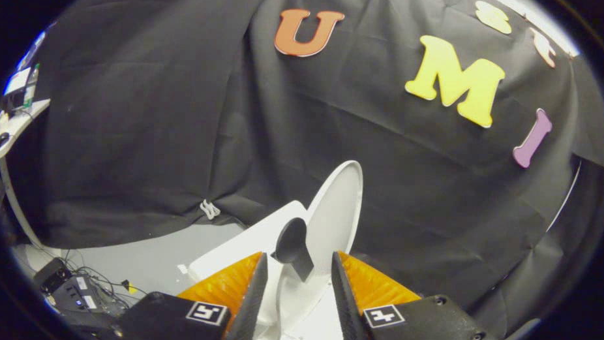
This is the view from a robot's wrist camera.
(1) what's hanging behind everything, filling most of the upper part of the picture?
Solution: it's a big black cloth or curtain.
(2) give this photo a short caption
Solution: robot gripper facing a black curtain with colourful letters
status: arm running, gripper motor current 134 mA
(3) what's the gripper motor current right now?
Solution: the gripper motor current is 134 mA.
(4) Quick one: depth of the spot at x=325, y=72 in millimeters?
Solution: ~941 millimetres
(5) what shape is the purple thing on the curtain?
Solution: it's shaped like a capital letter i.
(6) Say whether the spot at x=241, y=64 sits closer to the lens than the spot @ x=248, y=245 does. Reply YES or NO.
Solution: NO
